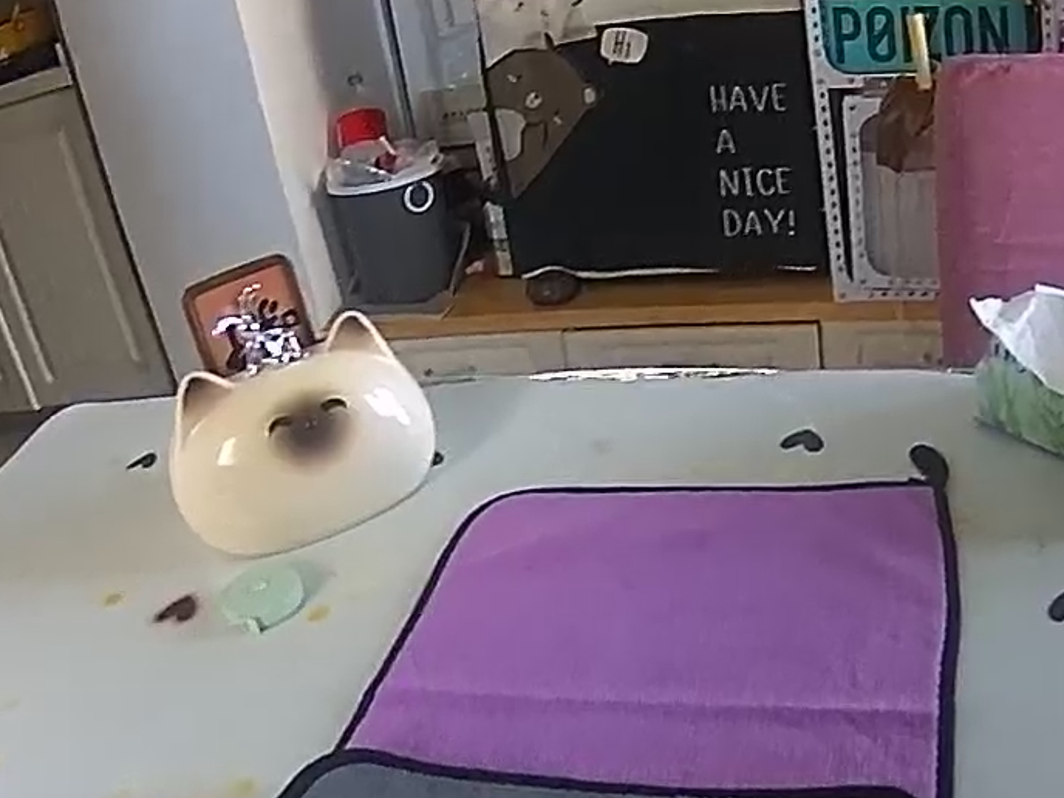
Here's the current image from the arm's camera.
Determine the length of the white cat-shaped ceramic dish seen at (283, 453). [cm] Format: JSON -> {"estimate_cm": 17}
